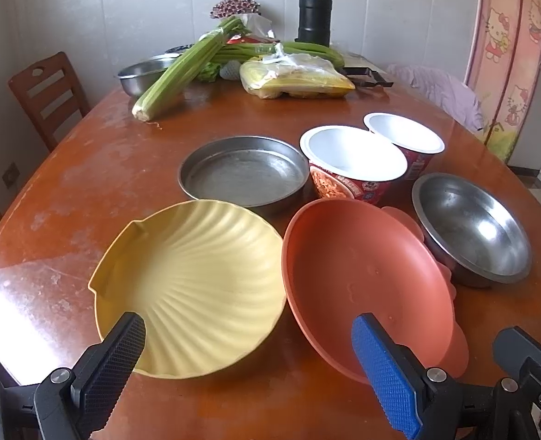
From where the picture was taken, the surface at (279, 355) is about 17.3 centimetres away.
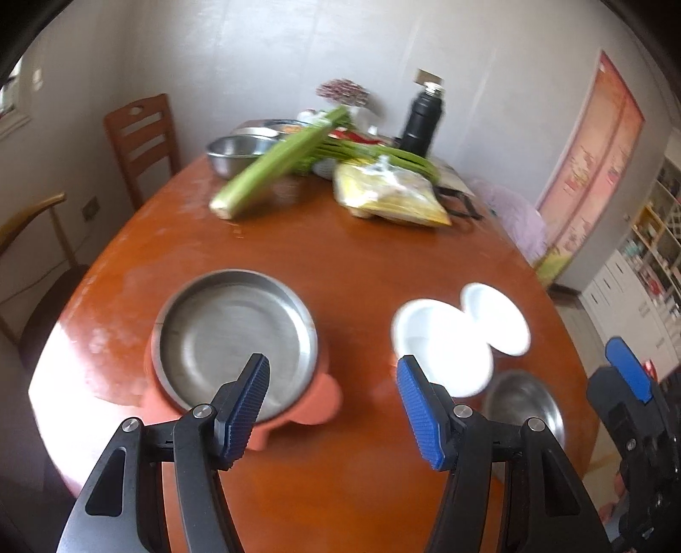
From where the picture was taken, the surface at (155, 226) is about 33.7 centimetres away.
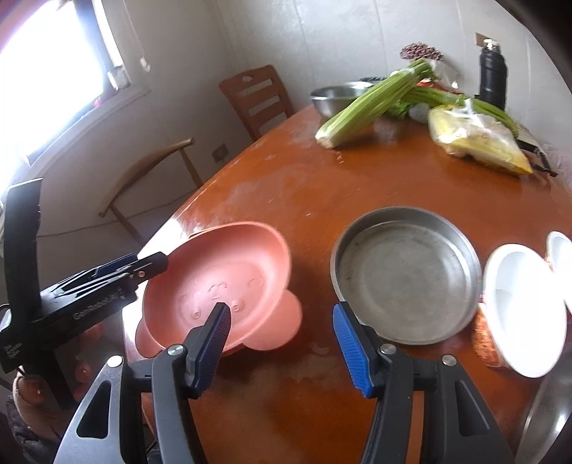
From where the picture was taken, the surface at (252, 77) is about 87.6 centimetres away.
